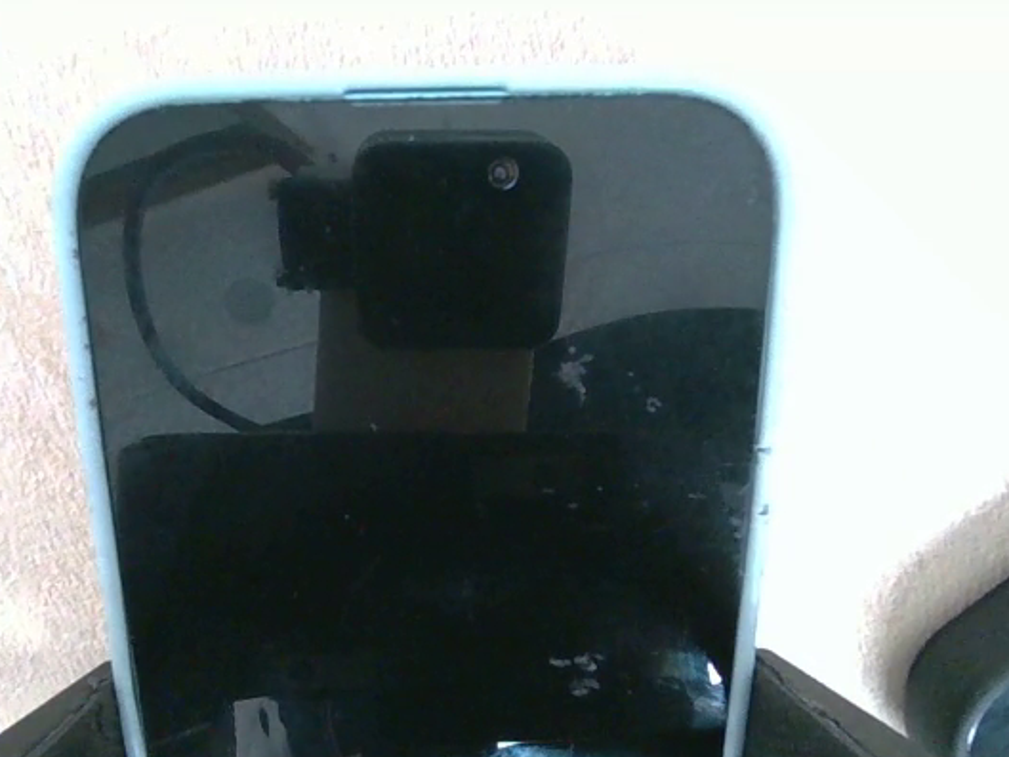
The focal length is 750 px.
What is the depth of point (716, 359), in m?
0.077
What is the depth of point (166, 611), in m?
0.083
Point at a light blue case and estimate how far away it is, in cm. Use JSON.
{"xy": [557, 84], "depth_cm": 7.2}
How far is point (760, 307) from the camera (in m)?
0.076
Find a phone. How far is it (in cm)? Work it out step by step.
Position in the image: (418, 344)
Endpoints: (90, 488), (763, 488)
Span in the image = 763 - 90 = 673 px
True span ≈ 7.3 cm
Depth = focal length · true span / span in the image = 750 · 7.3 / 673 = 8.1 cm
